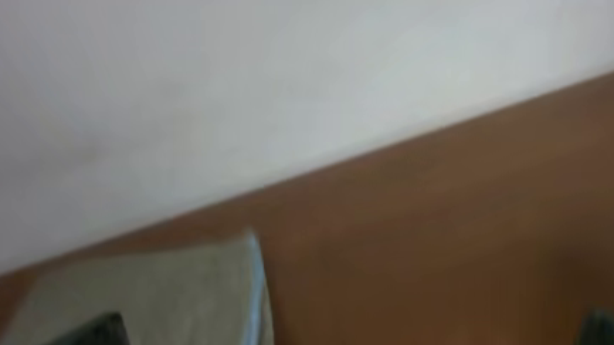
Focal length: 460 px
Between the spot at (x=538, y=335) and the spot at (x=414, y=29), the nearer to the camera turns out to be the spot at (x=538, y=335).
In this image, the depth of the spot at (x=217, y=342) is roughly 416 mm.
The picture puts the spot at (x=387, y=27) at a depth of 586 mm.
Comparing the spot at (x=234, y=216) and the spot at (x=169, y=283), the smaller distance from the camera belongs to the spot at (x=169, y=283).
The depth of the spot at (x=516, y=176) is 537 mm.
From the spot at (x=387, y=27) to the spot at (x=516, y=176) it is 249 mm.
